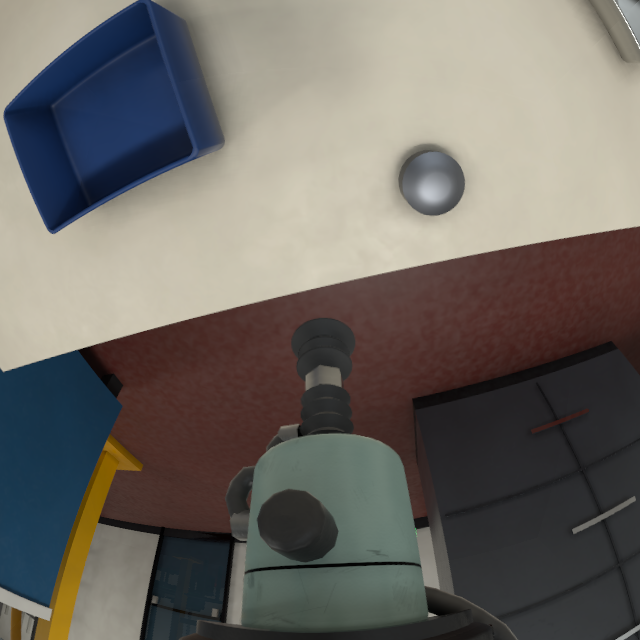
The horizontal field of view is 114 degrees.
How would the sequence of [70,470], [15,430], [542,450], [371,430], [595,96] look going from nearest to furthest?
[595,96] → [15,430] → [70,470] → [542,450] → [371,430]

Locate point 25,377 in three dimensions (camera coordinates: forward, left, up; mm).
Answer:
(927, 1227, -240)

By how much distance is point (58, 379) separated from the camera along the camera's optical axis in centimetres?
111.0

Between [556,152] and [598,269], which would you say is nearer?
[556,152]

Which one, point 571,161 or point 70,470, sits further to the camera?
point 70,470

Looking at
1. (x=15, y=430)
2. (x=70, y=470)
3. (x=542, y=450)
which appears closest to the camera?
(x=15, y=430)

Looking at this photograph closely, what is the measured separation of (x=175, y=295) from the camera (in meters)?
0.39

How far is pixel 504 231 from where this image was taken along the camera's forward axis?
1.121 ft

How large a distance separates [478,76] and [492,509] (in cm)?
142.7

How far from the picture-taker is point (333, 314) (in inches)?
52.21

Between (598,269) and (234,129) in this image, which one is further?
(598,269)

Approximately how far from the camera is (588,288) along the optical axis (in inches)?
48.61

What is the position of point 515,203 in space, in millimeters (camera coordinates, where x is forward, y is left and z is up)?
(320, -235, 140)

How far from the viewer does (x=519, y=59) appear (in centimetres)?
21.8

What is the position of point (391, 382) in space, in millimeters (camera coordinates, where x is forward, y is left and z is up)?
(1570, -359, -314)

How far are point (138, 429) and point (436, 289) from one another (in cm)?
202.6

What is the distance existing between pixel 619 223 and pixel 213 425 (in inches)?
78.54

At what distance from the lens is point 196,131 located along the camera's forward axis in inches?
8.45

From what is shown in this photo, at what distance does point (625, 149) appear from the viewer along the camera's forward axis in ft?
0.83

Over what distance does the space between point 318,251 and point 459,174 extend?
0.586ft

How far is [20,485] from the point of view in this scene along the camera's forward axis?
74.1 cm

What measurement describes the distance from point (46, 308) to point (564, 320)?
78.16 inches

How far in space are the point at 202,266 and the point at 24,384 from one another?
125.3 centimetres
